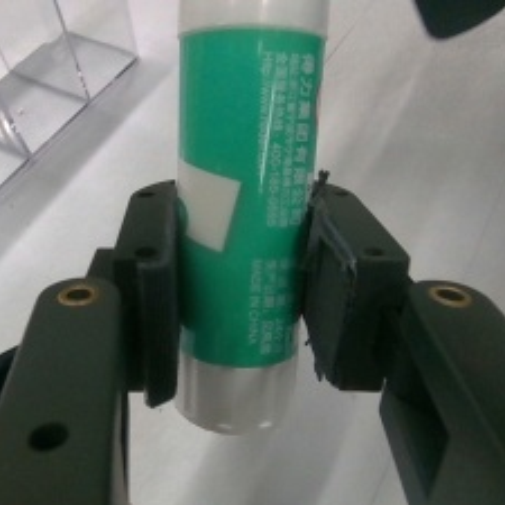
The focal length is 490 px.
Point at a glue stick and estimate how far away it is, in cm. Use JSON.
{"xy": [252, 39], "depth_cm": 7.1}
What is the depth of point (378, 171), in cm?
19.1
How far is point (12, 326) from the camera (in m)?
0.17
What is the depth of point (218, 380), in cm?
8.4
